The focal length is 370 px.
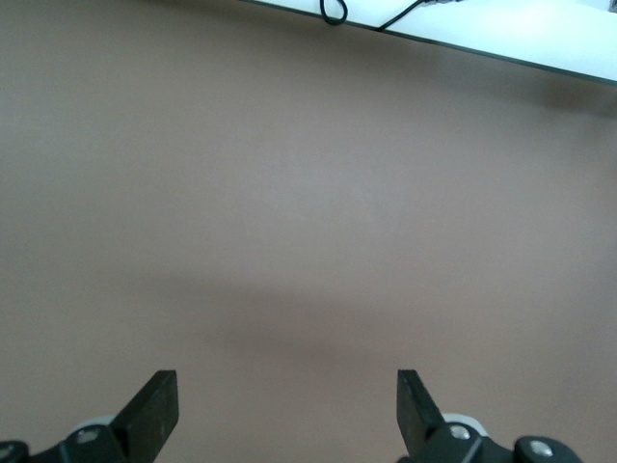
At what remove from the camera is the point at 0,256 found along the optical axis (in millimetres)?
559

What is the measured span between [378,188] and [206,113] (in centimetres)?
28.4

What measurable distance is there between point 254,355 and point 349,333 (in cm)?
15.0

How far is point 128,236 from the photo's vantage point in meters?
0.563

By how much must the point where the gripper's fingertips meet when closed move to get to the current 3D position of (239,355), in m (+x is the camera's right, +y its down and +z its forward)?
(-0.100, 0.121, 0.405)

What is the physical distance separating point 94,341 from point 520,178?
701mm

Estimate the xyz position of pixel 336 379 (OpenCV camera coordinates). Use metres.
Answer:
(0.039, 0.221, 0.574)

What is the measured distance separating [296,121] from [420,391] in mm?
498

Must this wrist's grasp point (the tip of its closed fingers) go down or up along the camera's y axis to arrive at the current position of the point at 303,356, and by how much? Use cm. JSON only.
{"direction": "down", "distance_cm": 12.3}

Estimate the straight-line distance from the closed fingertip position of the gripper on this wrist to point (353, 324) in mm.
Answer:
423

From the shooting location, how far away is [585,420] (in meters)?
0.585

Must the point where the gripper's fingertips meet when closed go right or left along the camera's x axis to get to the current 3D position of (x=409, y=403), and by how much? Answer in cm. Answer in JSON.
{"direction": "right", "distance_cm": 4.4}

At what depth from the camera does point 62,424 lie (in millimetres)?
564

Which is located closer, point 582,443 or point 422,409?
point 422,409

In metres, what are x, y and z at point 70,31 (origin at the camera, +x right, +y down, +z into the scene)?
(-0.362, -0.307, 0.557)

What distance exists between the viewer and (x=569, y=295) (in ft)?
1.911

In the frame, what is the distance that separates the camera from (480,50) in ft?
1.885

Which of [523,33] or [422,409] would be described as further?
[523,33]

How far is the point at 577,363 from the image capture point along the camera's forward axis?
1.916 ft

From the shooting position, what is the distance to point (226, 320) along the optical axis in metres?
0.568

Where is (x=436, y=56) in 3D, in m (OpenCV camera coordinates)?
(0.193, -0.277, 0.574)

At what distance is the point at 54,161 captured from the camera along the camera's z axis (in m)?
0.559

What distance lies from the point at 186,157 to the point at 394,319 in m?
0.403

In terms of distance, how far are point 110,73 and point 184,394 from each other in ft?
1.641
